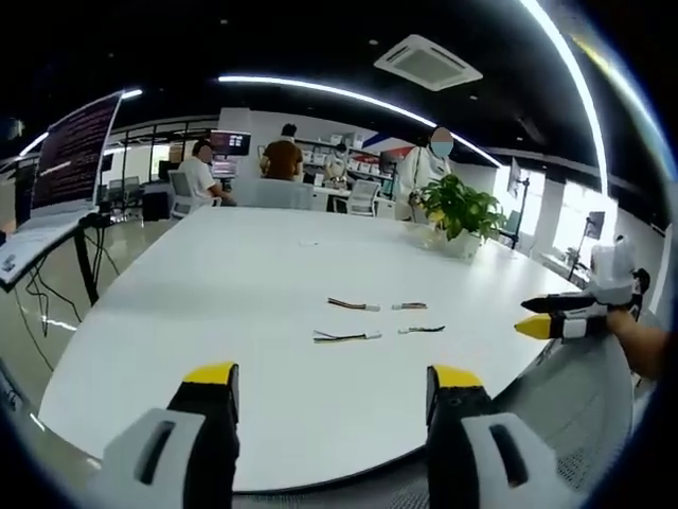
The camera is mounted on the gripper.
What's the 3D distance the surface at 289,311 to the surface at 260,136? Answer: 19.3 feet.
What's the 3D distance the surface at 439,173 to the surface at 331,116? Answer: 16.3 feet.
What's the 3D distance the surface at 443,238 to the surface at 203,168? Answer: 7.4 feet.
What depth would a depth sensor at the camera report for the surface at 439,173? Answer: 5.0 feet.
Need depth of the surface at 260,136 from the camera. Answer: 15.8 feet.
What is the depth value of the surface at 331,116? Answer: 16.8 feet.
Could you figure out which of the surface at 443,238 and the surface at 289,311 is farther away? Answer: The surface at 443,238.
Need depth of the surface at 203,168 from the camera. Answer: 6.1 feet.
